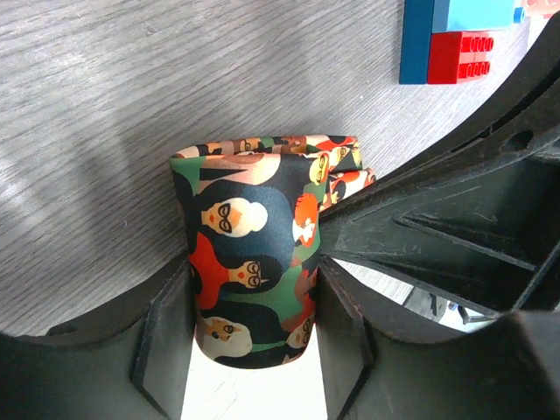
**Give me the range from the camera to the surface at (141, 258). Measure in centimetres. A rough figure will do.**
14 cm

**Is the surface at (96, 171) nearer the camera than the surface at (245, 401), or is it the reverse?**
the surface at (96, 171)

**How much distance separates the camera from the surface at (164, 314)? Measure in centimetres. A rough figure will do.**
9 cm

**Identify the one closer to the camera: the surface at (352, 204) or the surface at (107, 121).**
the surface at (107, 121)

**does the camera sit more than 20 cm from the surface at (532, 78)
Reply YES or NO.**
NO

